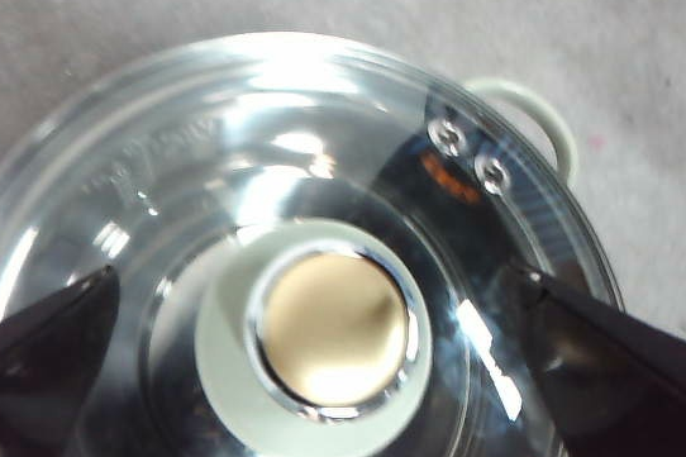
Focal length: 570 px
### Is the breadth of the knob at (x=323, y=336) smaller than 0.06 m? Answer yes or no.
yes

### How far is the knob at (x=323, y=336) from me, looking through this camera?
approximately 0.15 m

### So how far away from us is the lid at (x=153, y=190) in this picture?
approximately 0.25 m

